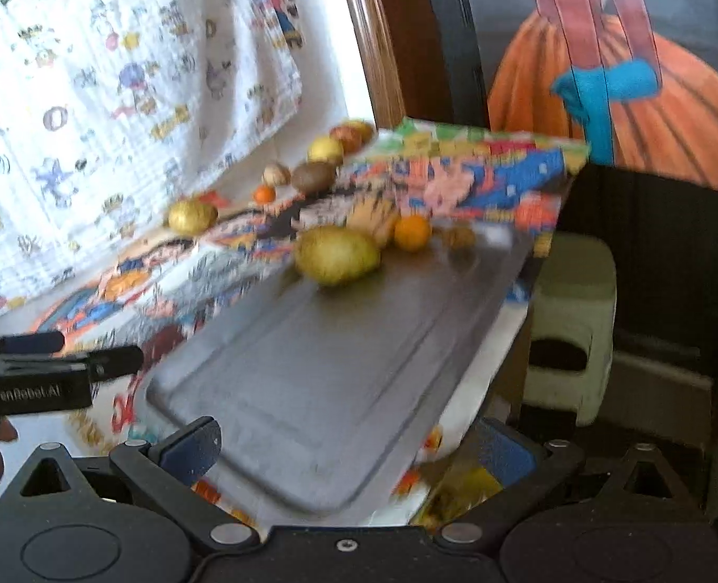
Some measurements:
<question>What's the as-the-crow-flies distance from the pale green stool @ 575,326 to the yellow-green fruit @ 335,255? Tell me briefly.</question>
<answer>I get 0.607m.</answer>
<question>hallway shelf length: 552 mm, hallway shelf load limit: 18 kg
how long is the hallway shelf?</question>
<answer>552 mm</answer>
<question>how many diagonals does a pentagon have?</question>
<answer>a pentagon has five diagonals.</answer>
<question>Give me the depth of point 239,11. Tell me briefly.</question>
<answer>The camera is 0.514m from point 239,11.</answer>
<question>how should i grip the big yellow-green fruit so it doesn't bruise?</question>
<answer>gently</answer>
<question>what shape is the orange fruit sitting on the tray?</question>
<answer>round</answer>
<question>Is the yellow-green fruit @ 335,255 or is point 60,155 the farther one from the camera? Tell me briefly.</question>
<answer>Point 60,155 is further.</answer>
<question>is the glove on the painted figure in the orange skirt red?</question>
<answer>no, it's blue</answer>
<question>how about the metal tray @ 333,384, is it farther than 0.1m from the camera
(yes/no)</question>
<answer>yes</answer>
